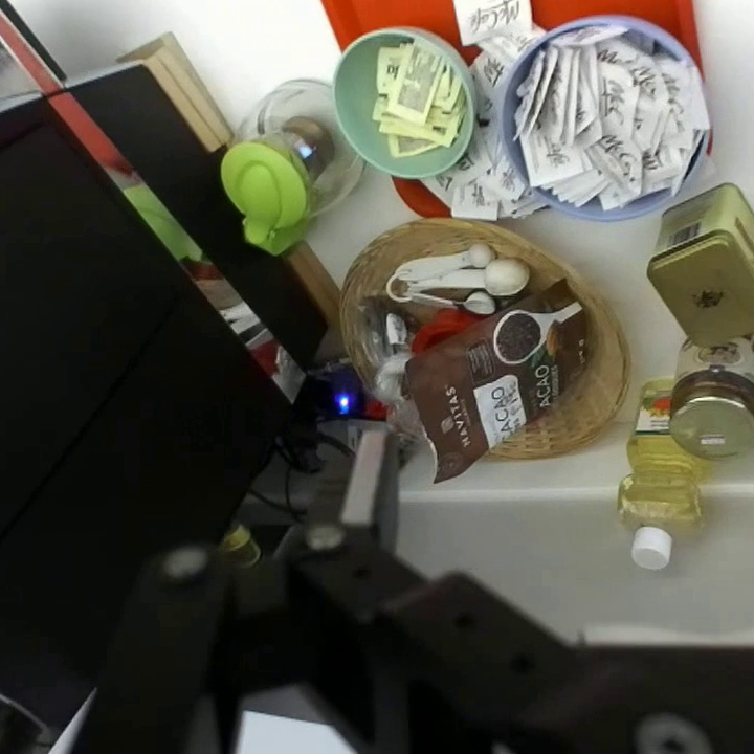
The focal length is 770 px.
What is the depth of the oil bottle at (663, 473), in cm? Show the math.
Real size ≈ 6.1 cm
Edge pixels: (632, 468), (701, 480)
Apparent size = √((701 − 632)² + (480 − 468)²) = 70 px
Depth = focal length × real size ÷ apparent size = 770 × 6.1 ÷ 70 = 67.1 cm
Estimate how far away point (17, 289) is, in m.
0.533
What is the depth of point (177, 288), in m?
0.656
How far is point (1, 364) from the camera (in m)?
0.519
